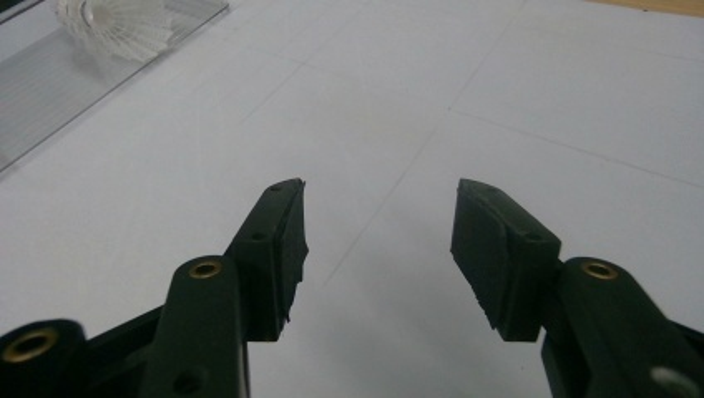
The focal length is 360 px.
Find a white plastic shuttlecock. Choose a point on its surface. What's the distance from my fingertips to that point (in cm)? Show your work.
Where the fingertips would meet: at (379, 220), depth ~ 11.2 cm
White plastic shuttlecock: at (120, 29), depth ~ 31.8 cm
Ahead = object depth - fingertip depth = 31.8 - 11.2 = 20.6 cm
Right of the fingertips ~ -21.4 cm
Down from the fingertips ~ -15.8 cm
Straight-line distance = sqrt(ahead**2 + right**2 + down**2) = sqrt(20.6**2 + (-21.4)**2 + (-15.8)**2) = 33.6 cm
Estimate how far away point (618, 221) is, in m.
0.170
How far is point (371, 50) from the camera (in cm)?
27.6
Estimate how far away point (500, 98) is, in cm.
22.7
